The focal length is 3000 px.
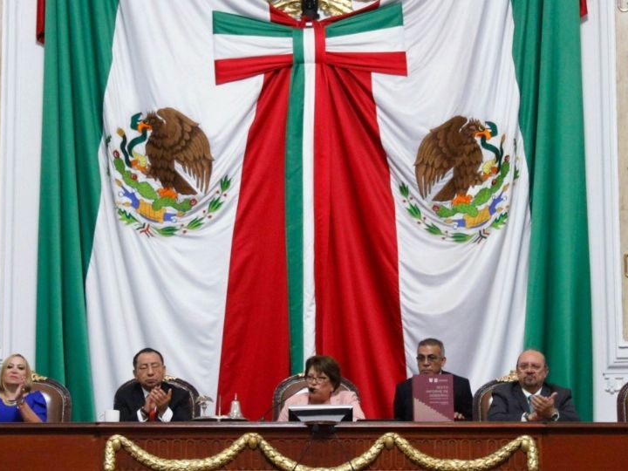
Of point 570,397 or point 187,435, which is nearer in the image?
point 187,435

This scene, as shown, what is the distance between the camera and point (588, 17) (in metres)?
22.0

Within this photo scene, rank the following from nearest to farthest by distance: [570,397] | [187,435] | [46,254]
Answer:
[187,435], [570,397], [46,254]

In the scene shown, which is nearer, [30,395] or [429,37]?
[30,395]

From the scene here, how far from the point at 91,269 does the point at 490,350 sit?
292 cm

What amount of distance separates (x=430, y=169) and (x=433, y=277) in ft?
2.83

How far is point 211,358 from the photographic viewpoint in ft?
70.7

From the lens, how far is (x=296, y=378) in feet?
63.1

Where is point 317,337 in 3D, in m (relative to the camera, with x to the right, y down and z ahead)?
(0.02, 0.73, 21.48)

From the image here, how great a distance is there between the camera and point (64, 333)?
2131 cm

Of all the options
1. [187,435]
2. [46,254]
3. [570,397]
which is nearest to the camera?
[187,435]

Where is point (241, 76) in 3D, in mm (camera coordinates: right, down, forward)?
(-538, -1175, 22175)

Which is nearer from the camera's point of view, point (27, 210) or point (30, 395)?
point (30, 395)

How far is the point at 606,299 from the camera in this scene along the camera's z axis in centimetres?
2143

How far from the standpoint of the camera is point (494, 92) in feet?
72.4

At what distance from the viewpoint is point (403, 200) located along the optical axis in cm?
2198

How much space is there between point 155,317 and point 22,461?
670 centimetres

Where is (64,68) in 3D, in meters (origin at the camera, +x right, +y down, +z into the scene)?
(-1.80, -1.21, 21.70)

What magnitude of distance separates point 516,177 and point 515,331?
117 cm

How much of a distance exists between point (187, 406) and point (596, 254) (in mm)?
4399

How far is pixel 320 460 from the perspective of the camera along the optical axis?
49.1 feet

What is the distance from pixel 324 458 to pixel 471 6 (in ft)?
25.9

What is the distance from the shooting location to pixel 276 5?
22486 millimetres
